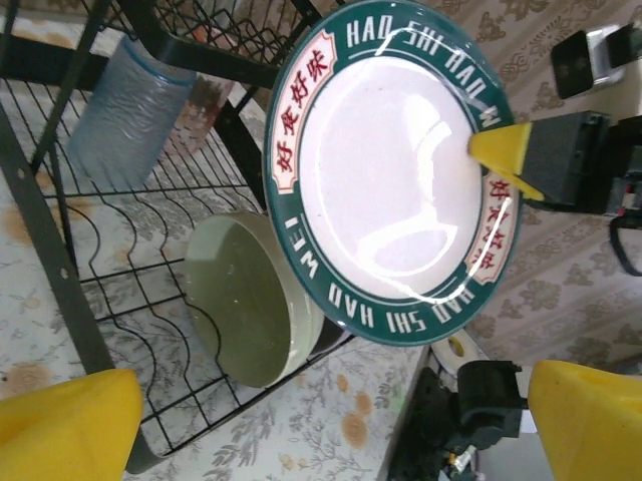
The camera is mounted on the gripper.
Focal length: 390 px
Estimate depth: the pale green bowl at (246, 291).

about 0.382 m

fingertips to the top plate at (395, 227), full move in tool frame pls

0.043 m to the right, 0.029 m down and 0.158 m forward

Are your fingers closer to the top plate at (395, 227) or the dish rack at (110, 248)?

the top plate

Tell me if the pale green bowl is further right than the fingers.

nope

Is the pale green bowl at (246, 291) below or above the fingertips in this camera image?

above

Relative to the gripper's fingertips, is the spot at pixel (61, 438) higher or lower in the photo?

lower

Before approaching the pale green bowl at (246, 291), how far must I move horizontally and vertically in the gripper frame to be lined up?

0.079 m to the left and 0.139 m down

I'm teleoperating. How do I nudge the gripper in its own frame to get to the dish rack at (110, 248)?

0.218 m to the left, 0.105 m down and 0.278 m forward

